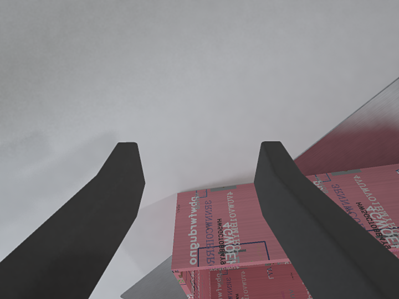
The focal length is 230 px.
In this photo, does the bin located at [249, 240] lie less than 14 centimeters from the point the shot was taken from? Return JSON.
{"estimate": false}
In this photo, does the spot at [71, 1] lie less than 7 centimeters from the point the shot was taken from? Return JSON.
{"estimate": false}
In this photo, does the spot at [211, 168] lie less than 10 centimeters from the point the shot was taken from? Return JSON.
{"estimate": false}
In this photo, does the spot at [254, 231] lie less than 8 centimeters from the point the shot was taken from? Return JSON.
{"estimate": false}
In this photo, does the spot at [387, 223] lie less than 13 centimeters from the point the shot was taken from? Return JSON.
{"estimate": false}
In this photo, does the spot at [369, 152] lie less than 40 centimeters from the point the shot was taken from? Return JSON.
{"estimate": true}
